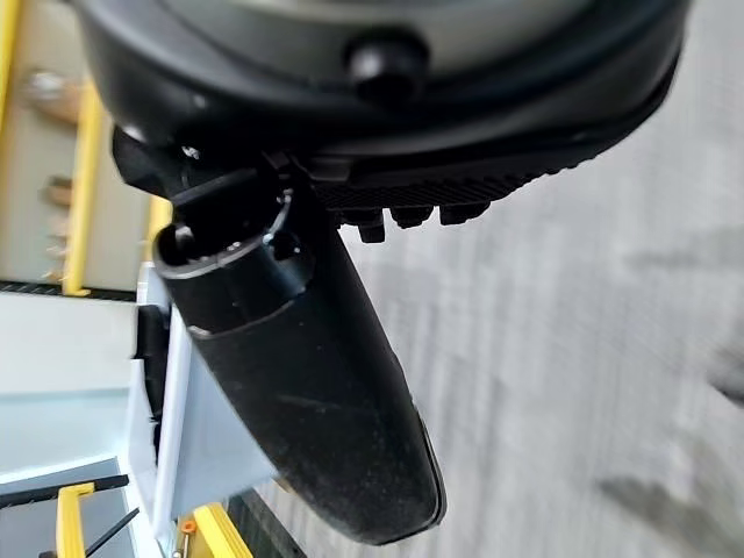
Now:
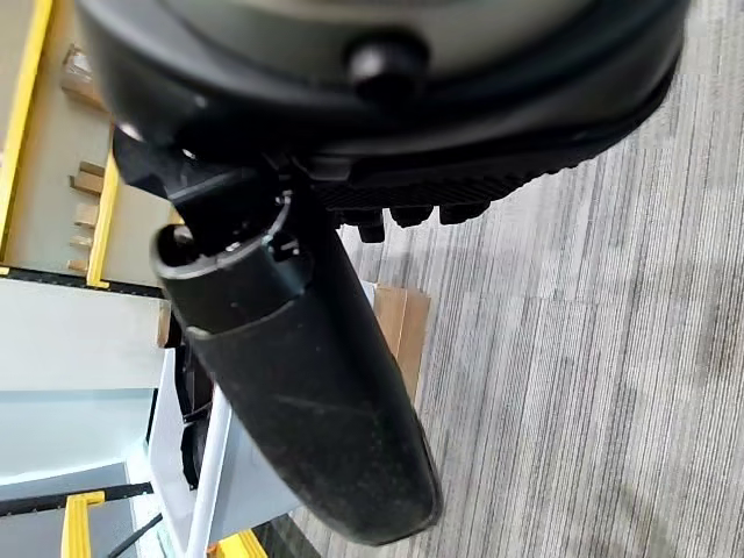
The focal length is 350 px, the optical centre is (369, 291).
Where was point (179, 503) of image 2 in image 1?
[151, 488]
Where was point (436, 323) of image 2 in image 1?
hidden
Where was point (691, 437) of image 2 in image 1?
[528, 411]
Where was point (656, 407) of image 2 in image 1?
[507, 389]
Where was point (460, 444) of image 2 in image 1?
hidden
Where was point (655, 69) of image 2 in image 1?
on the gripper
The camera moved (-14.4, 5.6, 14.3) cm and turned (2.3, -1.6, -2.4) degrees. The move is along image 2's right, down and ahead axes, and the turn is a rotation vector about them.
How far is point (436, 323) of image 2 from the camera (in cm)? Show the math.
Same point in image 1: hidden, so can't triangulate
Depth ≈ 83.9 cm
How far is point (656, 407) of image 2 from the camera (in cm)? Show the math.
Same point in image 1: (507, 389)
Lens distortion: small
Without the rotation = (507, 389) rotated by (-2.3, 1.6, 2.4) degrees = (516, 412)
Shift in x = 516 − 656 = -140 px
Pixels from centre = 516 − 369 = 147 px
Depth = (focal length × move right − pixels from centre × move ahead) / shift = (350 × (-14.4) − 147 × 14.3) / (-140) = (-5040 − 2102.1) / (-140) = -7142.1 / (-140) = 51.0 cm
